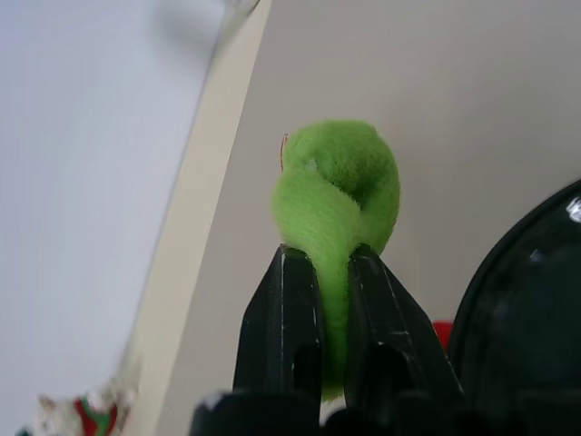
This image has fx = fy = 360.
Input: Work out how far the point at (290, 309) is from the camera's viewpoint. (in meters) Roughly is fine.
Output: The depth is 0.06 m.
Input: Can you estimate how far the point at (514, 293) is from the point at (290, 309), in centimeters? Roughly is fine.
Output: I get 12 cm.
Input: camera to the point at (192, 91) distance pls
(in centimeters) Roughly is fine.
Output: Its depth is about 61 cm.
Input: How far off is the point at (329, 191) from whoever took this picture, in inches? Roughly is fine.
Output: I'd say 3 in.
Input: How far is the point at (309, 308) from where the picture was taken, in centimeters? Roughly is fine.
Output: Maybe 6 cm.
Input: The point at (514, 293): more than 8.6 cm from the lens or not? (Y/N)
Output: Y
